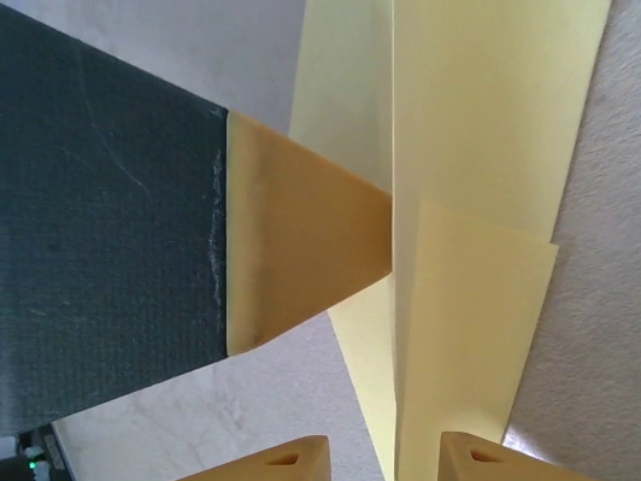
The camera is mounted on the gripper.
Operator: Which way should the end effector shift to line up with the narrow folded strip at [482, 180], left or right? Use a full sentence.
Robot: Relative to the gripper, the narrow folded strip at [482, 180] is on the right.
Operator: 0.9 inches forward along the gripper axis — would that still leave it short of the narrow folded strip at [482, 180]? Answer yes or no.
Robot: yes
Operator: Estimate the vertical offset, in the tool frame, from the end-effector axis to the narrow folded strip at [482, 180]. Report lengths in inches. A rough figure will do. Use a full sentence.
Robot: The up/down move of the end effector in its own frame that lines it up with the narrow folded strip at [482, 180] is 2 inches up.
